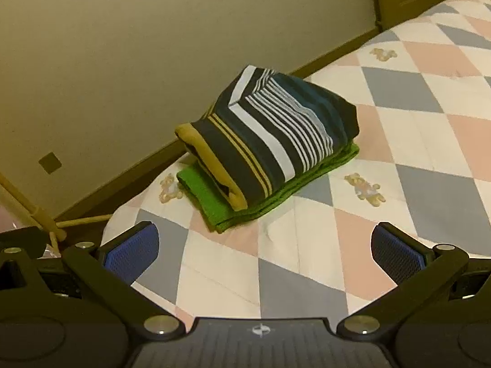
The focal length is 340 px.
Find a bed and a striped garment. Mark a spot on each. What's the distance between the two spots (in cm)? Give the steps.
Bed: pixel (469, 137), depth ≈ 50.9 cm
Striped garment: pixel (279, 132), depth ≈ 51.5 cm
Gap in the image plane ≈ 33.3 cm
Depth gap = 51.5 − 50.9 = 0.6 cm
Distance = √(gap in the image plane² + depth gap²) = √(33.3² + 0.6²) = 33.3 cm
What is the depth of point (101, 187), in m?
1.516
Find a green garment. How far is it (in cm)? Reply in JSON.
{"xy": [207, 195], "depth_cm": 54.4}
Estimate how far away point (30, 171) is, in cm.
128.2
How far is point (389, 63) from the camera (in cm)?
71.6
